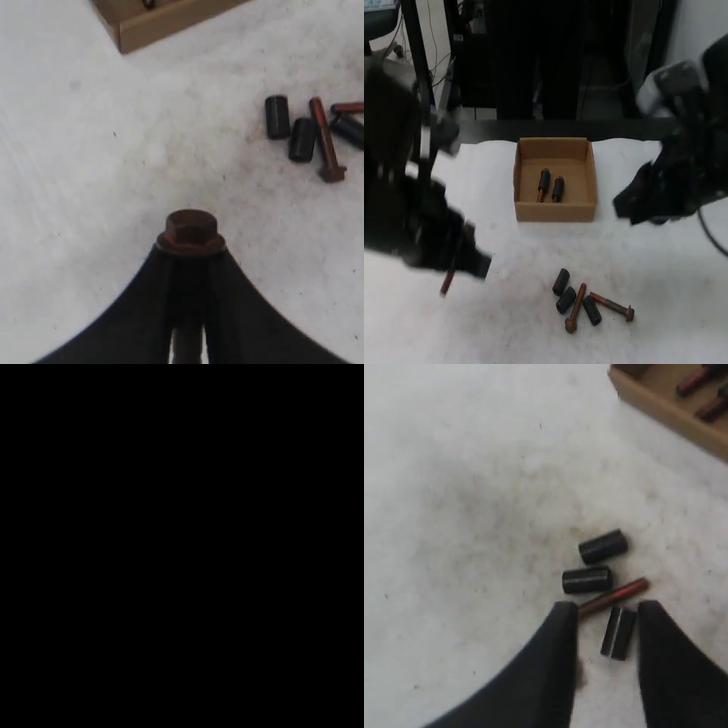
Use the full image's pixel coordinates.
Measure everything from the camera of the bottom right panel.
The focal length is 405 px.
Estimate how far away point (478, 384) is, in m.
0.391
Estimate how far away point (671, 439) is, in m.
0.328
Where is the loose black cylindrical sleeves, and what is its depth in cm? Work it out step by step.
Position in the image: (587, 580)
Endpoints: (562, 582), (613, 578)
Apparent span = √((613 − 562)² + (582 − 578)²) = 51 px
True span ≈ 3.7 cm
Distance from the camera = focal length × true span ÷ apparent span = 405 × 3.7 ÷ 51 = 29.4 cm
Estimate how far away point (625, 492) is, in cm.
32.1
